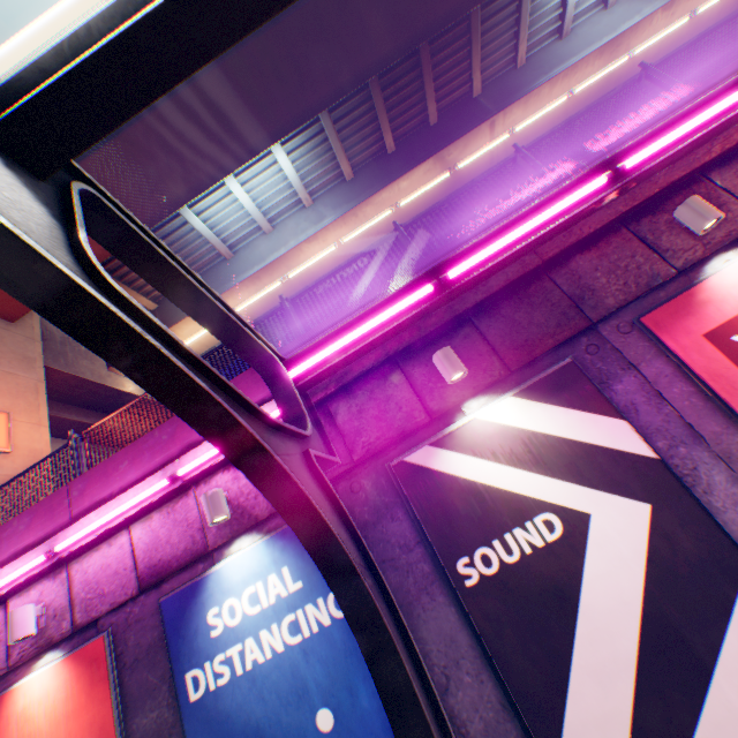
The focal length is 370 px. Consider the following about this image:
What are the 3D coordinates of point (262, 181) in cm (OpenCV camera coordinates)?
(-358, -629, 1238)

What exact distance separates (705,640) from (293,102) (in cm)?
1217

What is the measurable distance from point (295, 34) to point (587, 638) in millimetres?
11861

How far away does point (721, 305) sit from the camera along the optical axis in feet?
14.1

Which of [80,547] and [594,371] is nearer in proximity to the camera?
[594,371]

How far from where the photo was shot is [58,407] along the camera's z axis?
12.6 m

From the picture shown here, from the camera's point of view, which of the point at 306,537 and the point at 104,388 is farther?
the point at 104,388

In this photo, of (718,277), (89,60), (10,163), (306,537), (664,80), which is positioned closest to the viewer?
(89,60)

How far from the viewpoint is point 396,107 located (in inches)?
487

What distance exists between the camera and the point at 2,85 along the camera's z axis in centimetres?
214

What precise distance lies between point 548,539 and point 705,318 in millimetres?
3140

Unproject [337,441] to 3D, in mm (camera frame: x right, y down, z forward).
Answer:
(-446, 1013, 5188)

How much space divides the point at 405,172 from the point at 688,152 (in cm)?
991

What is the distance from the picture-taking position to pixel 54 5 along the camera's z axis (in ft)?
24.9

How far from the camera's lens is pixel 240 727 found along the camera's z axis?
13.9ft

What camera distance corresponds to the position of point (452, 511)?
4371 mm

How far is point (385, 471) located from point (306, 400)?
1.40 meters

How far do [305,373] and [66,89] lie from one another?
3.16 m

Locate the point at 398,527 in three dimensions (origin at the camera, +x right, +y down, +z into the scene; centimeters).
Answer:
(37, 198, 461)

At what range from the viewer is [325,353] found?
450 centimetres

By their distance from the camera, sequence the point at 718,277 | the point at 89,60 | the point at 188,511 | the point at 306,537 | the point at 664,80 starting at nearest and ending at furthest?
the point at 89,60 < the point at 306,537 < the point at 718,277 < the point at 188,511 < the point at 664,80

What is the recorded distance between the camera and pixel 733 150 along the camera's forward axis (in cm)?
498

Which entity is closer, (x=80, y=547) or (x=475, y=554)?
(x=475, y=554)
